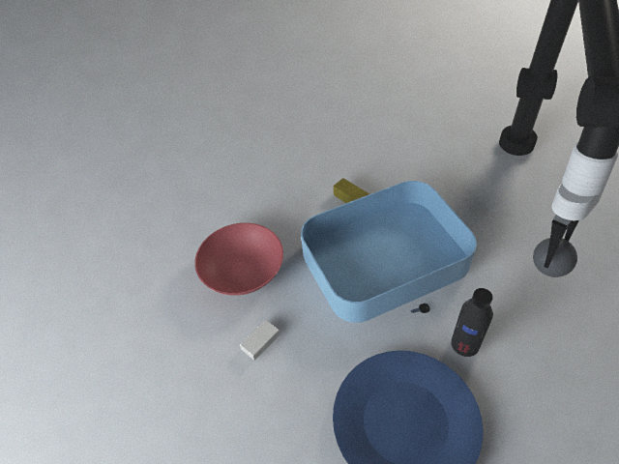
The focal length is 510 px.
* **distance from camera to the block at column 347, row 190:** 115.7cm
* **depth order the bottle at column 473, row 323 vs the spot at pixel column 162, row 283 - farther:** the spot at pixel column 162, row 283
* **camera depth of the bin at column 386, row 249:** 107.8cm
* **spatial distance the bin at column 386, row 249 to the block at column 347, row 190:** 17.1cm
